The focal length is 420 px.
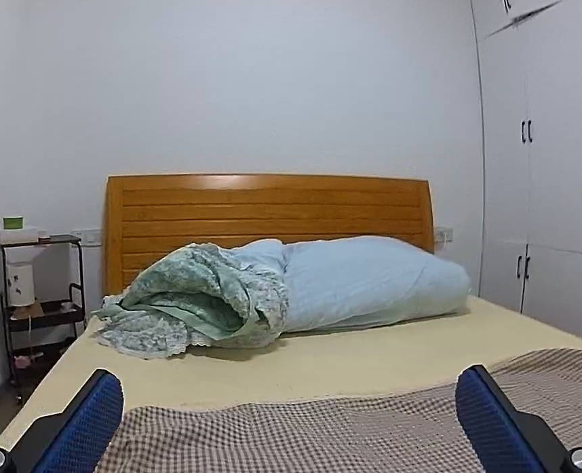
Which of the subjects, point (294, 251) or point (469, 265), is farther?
point (469, 265)

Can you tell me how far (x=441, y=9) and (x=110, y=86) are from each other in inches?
82.32

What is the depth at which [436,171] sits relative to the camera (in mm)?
2358

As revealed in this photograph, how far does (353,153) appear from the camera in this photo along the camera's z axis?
7.391ft

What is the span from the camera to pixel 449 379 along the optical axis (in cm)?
101.0

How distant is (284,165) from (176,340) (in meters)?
1.237

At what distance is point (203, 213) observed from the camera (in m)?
2.024

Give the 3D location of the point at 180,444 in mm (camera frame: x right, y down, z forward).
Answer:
(-206, 382, 687)

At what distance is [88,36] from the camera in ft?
6.208

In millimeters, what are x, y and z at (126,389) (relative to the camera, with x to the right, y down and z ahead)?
(-410, 375, 934)

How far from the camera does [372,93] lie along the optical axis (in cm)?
225.9

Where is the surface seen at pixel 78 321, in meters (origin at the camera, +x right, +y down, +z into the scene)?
(-1.025, 0.399, 1.801)

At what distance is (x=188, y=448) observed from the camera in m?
0.678

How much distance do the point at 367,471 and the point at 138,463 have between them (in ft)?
1.295

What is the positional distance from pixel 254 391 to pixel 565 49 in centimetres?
207.1

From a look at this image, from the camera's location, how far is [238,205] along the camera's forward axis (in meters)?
2.067

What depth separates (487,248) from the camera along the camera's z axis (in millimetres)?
2391

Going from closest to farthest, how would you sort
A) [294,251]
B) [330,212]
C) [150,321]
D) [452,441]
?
1. [452,441]
2. [150,321]
3. [294,251]
4. [330,212]

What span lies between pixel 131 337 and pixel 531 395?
1.148 meters

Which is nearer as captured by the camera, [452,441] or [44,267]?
[452,441]

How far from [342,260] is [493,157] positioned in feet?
4.524

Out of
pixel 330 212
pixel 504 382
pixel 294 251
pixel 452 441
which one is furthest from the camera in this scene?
pixel 330 212

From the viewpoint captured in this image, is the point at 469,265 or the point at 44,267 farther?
the point at 469,265
